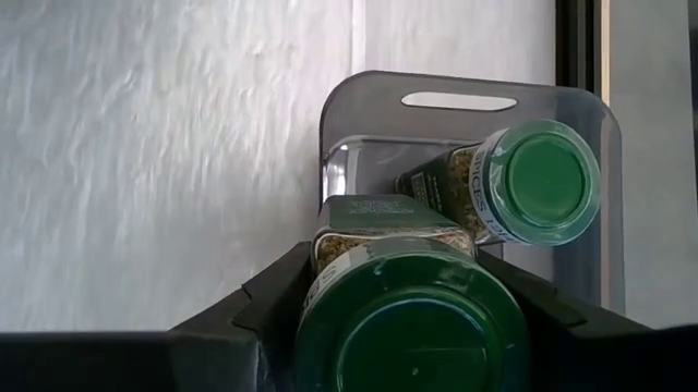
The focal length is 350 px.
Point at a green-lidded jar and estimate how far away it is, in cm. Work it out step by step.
Pixel: (412, 325)
Opposite edges: (302, 314), (521, 314)
Span in pixels = 521 − 302 = 219 px
Actual span ≈ 4.0 cm
Depth = focal length × actual span ÷ span in pixels = 350 × 4.0 ÷ 219 = 6.4 cm
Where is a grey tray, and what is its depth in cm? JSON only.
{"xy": [384, 135], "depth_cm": 15.4}
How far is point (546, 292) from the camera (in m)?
0.07
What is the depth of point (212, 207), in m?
0.21
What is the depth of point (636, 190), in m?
0.25
